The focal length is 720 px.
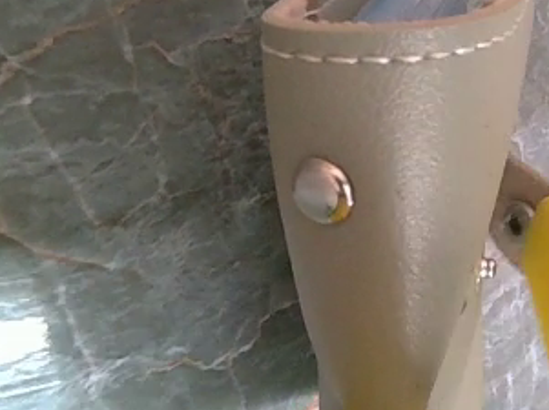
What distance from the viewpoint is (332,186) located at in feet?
0.24

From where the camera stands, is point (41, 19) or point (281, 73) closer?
point (281, 73)

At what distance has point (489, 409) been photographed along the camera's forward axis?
21.4cm

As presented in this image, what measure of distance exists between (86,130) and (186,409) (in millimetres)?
58

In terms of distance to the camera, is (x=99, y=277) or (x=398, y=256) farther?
(x=99, y=277)

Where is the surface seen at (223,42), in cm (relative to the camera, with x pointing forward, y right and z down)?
(12.2, -0.8, -2.7)

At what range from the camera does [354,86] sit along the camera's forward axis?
0.07 m

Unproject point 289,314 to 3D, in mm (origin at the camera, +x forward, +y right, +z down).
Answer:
(150, 3, 23)

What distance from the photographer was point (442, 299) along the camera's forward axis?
78 mm

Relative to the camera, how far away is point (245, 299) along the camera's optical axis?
141 mm

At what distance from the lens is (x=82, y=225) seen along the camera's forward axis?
0.384ft

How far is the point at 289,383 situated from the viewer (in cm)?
15.6

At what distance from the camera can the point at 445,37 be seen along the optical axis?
2.61 inches

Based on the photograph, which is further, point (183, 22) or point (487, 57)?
point (183, 22)

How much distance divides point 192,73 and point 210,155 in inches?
0.58

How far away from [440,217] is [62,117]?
2.43 inches

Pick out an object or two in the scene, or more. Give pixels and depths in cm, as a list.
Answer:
- card holder (396, 210): 7.2 cm
